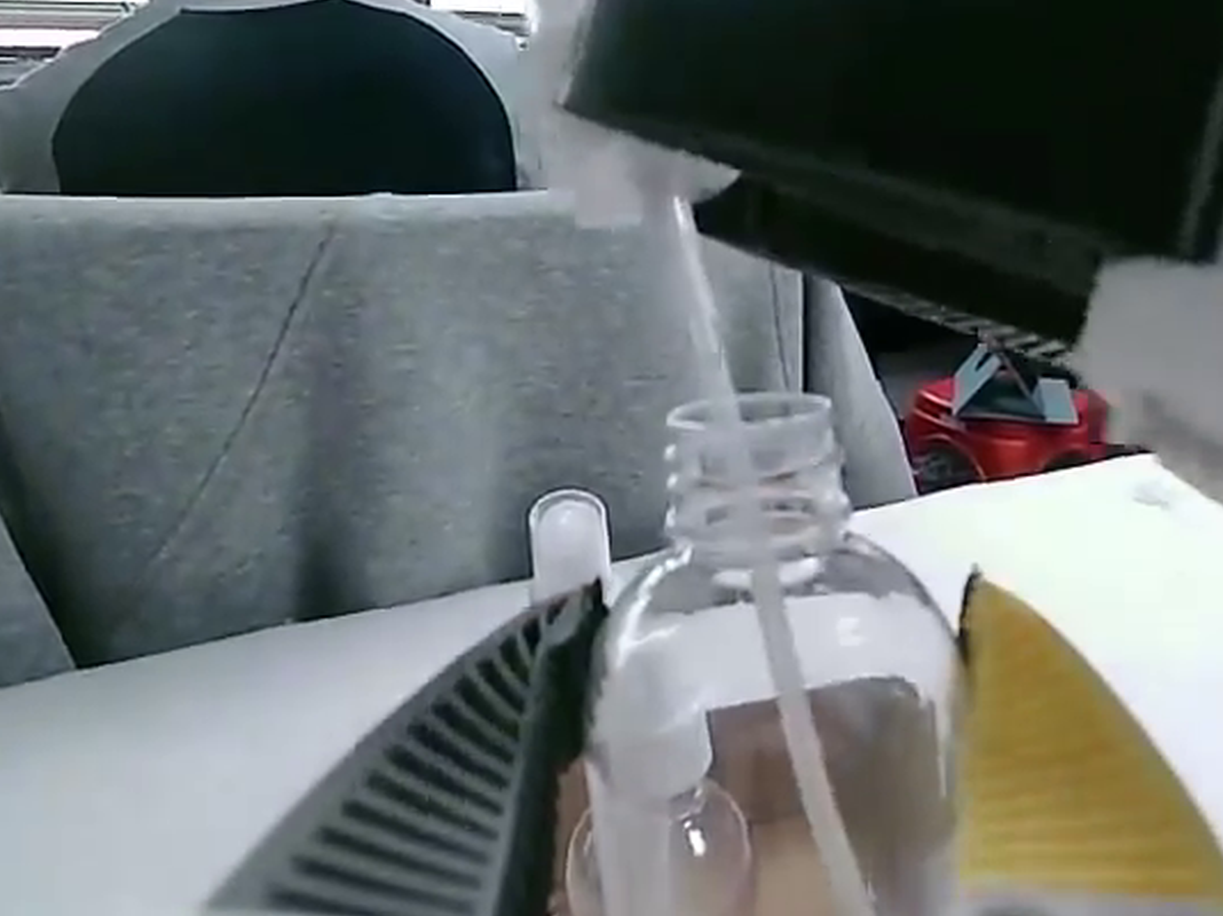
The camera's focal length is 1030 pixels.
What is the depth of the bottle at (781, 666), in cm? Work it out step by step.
Physical size ≈ 3.9 cm
Edges: (596, 666), (960, 666)
Size in pixels = 960 − 596 = 364 px
Depth = focal length × physical size ÷ size in pixels = 1030 × 3.9 ÷ 364 = 11.0 cm
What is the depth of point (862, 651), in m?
0.10
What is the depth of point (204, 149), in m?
0.57
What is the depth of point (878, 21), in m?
0.09
